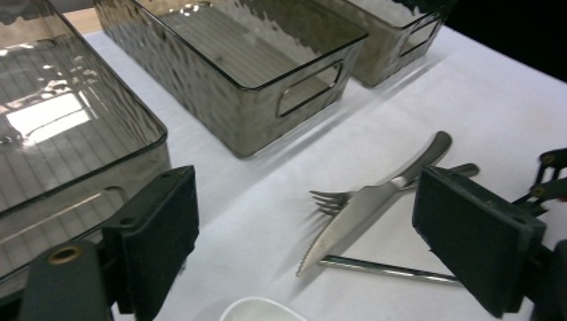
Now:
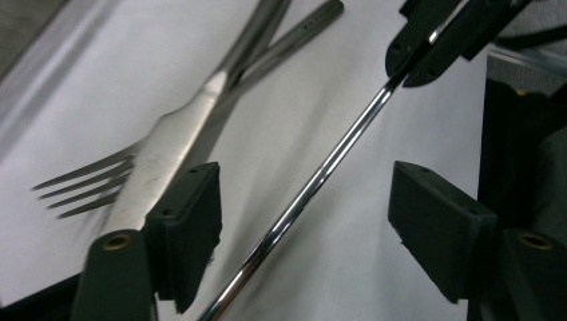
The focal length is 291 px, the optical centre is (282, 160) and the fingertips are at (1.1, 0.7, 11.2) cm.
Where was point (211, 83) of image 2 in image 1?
[395, 180]
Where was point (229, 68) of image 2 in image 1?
[406, 177]
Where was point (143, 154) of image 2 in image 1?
[354, 200]
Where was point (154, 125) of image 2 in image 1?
[361, 188]
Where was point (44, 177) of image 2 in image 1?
[291, 189]
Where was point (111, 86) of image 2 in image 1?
[334, 158]
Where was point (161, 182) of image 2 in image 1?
[359, 218]
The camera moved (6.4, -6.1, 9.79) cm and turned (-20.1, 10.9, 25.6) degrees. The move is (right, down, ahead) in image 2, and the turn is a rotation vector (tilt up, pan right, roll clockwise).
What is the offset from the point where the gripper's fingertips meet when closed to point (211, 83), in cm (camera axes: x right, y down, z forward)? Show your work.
Match in image 1: (395, 180)
Lens distortion: small
Without the rotation = (395, 180) rotated by (20.1, -10.9, -25.6) degrees = (316, 40)
Shift in x = 316 − 211 = 105 px
Pixels from centre = 316 − 282 = 34 px
Depth = (focal length × move right − pixels from centre × move ahead) / shift = (291 × 6.4 − 34 × 9.79) / 105 = (1862.4 − 332.86) / 105 = 1529.54 / 105 = 14.6 cm
Right of the camera = (x − centre x) × depth / focal length = (211 − 282) × 14.6 / 291 = -3.6 cm
Down from the camera = (y − centre y) × depth / focal length = (83 − 160) × 14.6 / 291 = -3.9 cm
From the fingertips = (right, down, depth) − fingertips = (-3.6, -3.9, 14.6) − (1.1, 0.7, 11.2) = (-4.7, -4.6, 3.4) cm
Between the fingers? no
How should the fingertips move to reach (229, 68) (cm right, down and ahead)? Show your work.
Match in image 1: (406, 177)
Lens distortion: small
Without the rotation = (406, 177) rotated by (20.1, -10.9, -25.6) degrees = (325, 33)
Shift in x = 325 − 229 = 96 px
Pixels from centre = 325 − 282 = 43 px
Depth = (focal length × move right − pixels from centre × move ahead) / shift = (291 × 6.4 − 43 × 9.79) / 96 = (1862.4 − 420.97) / 96 = 1441.43 / 96 = 15.0 cm
Right of the camera = (x − centre x) × depth / focal length = (229 − 282) × 15.0 / 291 = -2.7 cm
Down from the camera = (y − centre y) × depth / focal length = (68 − 160) × 15.0 / 291 = -4.7 cm
From the fingertips = (right, down, depth) − fingertips = (-2.7, -4.7, 15.0) − (1.1, 0.7, 11.2) = (-3.8, -5.4, 3.8) cm
Between the fingers? no
